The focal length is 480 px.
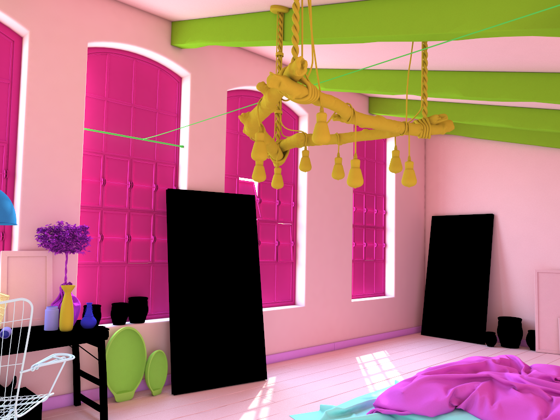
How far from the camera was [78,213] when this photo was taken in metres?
4.79

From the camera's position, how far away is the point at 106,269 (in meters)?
5.20

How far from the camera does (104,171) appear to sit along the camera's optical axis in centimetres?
520

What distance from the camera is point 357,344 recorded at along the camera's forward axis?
25.5 feet

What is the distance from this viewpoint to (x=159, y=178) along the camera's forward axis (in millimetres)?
5672

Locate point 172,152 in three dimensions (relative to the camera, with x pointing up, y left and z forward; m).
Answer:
(0.76, 1.29, 5.80)

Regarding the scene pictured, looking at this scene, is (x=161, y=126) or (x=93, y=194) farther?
(x=161, y=126)

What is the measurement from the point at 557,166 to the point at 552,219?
854mm

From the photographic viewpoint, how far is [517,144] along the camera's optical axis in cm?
825

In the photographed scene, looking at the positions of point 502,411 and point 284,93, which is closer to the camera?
point 284,93

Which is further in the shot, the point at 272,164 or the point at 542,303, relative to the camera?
the point at 542,303

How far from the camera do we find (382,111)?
8018mm

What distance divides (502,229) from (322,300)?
3.52 meters

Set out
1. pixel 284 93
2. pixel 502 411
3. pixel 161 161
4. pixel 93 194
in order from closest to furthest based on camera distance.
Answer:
pixel 284 93, pixel 502 411, pixel 93 194, pixel 161 161

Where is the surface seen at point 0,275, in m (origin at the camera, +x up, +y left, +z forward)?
(-0.52, 2.45, 4.26)

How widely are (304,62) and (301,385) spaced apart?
408cm

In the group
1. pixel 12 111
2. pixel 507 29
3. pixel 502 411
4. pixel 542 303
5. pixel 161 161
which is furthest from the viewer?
pixel 542 303

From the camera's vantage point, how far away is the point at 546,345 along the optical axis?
751 cm

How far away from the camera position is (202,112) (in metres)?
5.85

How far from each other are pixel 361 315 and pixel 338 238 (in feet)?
4.55

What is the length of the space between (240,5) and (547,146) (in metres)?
5.89

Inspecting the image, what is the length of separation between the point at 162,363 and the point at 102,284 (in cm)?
107

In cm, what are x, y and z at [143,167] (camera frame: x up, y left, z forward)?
(55, 156, 553)
